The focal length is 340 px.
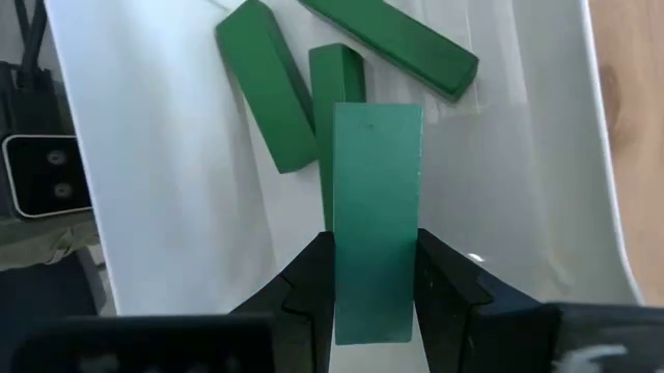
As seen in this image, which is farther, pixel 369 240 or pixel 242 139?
pixel 242 139

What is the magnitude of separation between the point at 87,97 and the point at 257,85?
66 millimetres

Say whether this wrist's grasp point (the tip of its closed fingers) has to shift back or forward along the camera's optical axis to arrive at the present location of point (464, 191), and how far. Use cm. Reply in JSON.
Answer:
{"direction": "forward", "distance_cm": 3.0}

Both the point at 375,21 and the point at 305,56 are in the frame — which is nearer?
the point at 375,21

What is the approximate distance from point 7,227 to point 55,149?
4.5 cm

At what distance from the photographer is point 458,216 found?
141 millimetres

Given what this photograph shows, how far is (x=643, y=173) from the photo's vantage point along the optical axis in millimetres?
119

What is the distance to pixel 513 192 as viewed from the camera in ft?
0.436

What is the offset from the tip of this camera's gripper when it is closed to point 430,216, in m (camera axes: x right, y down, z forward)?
(0.029, -0.006, 0.036)

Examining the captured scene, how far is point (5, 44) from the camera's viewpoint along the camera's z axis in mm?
200

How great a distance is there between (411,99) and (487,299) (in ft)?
0.323

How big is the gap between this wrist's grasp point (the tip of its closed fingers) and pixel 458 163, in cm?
5.7

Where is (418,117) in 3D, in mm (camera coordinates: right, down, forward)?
(22, -19, 92)

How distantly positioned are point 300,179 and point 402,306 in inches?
3.36

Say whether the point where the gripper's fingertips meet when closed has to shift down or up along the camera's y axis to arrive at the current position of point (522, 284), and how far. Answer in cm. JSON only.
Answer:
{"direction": "down", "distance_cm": 2.1}

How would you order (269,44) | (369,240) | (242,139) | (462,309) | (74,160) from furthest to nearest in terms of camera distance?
1. (74,160)
2. (242,139)
3. (269,44)
4. (369,240)
5. (462,309)

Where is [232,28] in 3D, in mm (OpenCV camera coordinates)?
(-48, -73, 152)

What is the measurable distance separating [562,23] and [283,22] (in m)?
0.115

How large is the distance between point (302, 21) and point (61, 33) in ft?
0.299

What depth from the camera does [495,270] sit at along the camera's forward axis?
13.8 cm

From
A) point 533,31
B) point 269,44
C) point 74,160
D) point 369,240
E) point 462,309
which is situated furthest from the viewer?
point 74,160

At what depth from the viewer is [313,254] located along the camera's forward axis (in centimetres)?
8.7

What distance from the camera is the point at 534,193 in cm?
13.1

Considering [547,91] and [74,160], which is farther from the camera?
[74,160]

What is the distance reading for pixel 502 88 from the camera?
5.13 inches

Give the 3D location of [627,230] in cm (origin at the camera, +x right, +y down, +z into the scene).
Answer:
(10.7, 1.6, 12.3)

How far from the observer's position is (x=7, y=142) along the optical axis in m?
0.166
